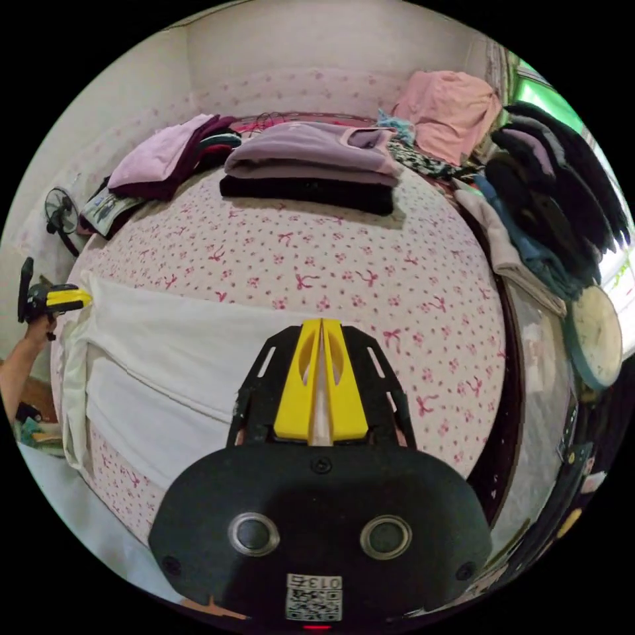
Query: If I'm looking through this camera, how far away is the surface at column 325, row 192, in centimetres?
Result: Its depth is about 27.1cm.
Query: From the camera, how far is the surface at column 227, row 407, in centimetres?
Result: I'd say 16.1cm.
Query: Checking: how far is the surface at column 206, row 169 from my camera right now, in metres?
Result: 0.380m, roughly.
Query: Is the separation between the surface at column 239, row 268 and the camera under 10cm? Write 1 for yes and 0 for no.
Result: 0
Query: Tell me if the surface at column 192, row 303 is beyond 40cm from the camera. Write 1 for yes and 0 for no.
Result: 0
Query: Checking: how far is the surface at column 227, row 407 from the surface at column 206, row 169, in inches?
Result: About 24.7in.
